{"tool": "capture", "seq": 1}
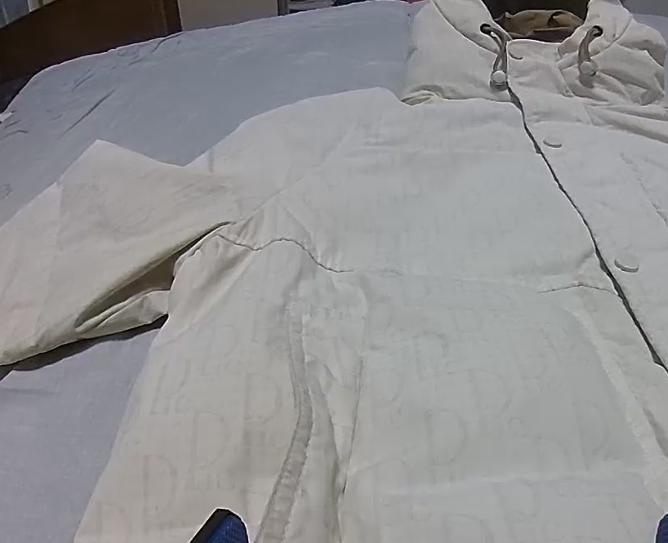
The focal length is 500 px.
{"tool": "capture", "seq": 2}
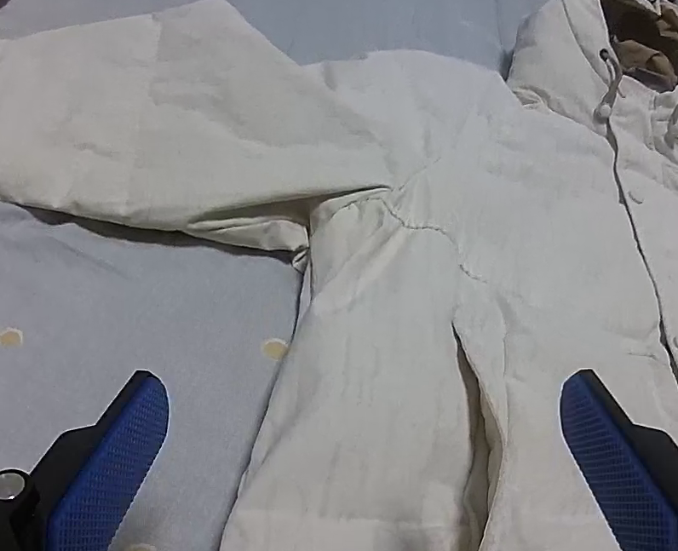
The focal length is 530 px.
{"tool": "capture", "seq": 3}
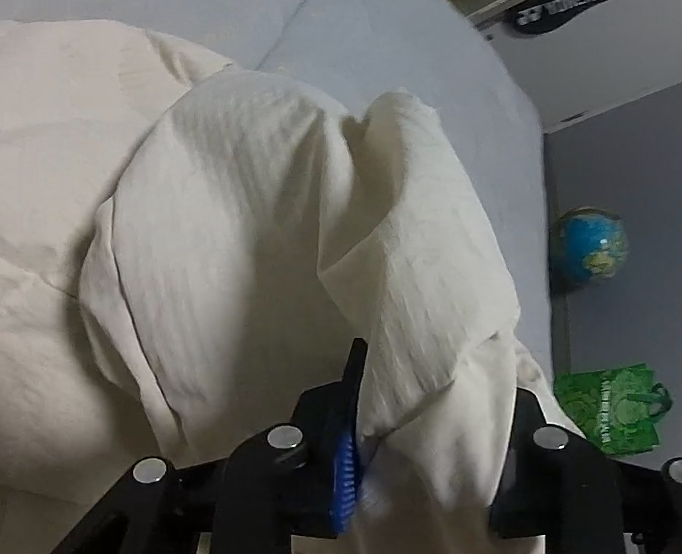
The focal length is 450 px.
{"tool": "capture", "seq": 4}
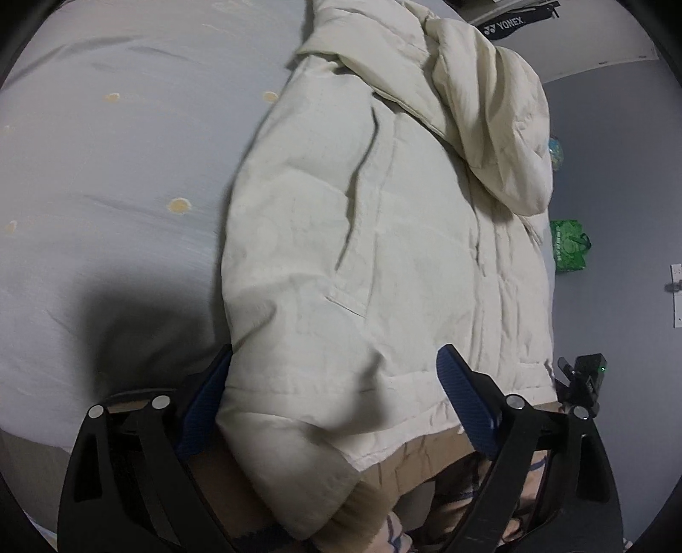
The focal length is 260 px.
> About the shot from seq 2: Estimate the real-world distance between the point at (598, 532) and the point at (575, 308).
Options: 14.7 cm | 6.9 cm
14.7 cm
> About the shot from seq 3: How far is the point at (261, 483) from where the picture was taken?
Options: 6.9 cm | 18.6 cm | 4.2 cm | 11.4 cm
6.9 cm
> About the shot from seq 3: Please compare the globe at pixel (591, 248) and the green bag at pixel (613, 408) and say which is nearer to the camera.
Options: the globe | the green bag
the green bag
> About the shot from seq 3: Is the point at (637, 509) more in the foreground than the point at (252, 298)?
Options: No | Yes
Yes
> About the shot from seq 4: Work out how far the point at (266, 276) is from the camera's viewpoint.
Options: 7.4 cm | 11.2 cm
11.2 cm
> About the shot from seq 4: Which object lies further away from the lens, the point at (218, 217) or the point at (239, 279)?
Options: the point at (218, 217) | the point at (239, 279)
the point at (218, 217)
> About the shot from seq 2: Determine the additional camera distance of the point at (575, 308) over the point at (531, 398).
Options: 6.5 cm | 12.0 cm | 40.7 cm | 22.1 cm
6.5 cm
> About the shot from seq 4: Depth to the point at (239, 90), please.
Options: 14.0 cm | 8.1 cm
14.0 cm
